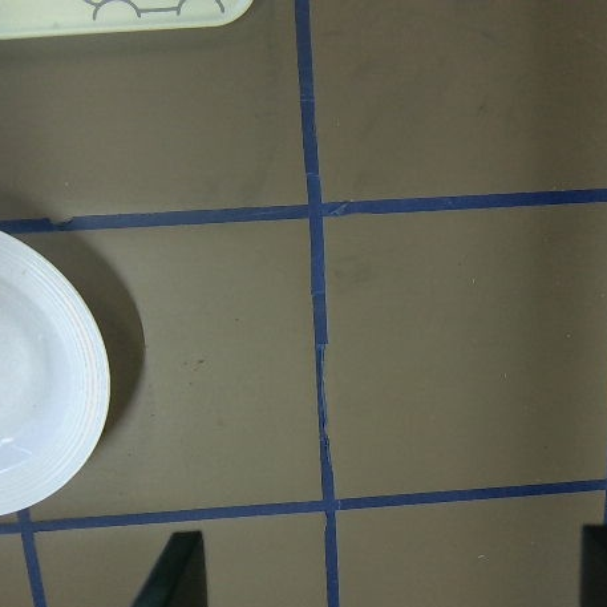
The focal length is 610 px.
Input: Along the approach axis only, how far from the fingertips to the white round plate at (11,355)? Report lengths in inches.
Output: 11.8 inches.
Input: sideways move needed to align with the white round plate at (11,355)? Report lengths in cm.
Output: 26.0 centimetres left.
